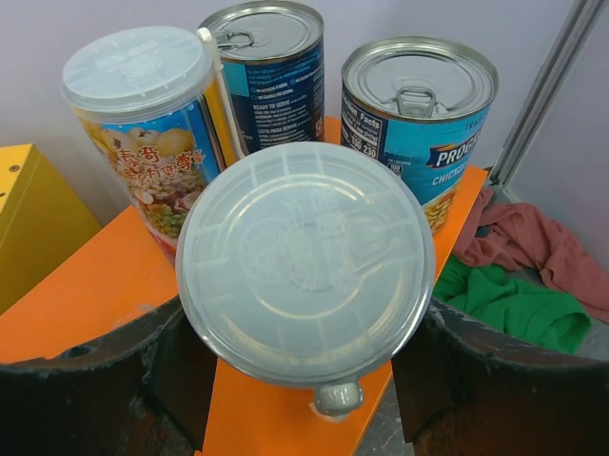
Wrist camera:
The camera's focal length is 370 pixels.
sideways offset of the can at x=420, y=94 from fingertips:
right 62 mm
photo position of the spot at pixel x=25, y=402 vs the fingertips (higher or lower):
lower
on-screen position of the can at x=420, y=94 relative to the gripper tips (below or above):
above
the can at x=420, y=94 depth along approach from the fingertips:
101 mm
